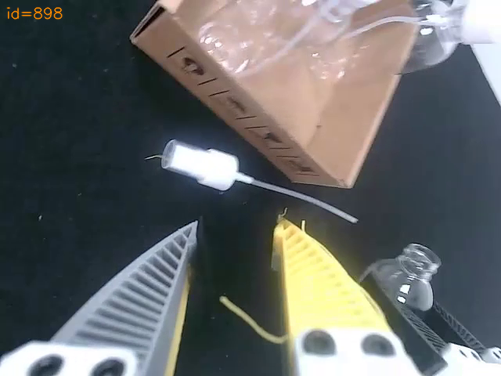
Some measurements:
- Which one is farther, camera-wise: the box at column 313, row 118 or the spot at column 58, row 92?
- The box at column 313, row 118.
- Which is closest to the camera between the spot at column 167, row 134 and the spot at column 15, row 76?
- The spot at column 15, row 76, it seems.
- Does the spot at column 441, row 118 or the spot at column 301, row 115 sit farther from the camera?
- That's the spot at column 441, row 118.
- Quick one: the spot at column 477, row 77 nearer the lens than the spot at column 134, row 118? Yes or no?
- no
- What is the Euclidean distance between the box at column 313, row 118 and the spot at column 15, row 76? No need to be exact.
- Roughly 20 centimeters.
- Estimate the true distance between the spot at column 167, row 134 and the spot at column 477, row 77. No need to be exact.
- ~43 centimeters
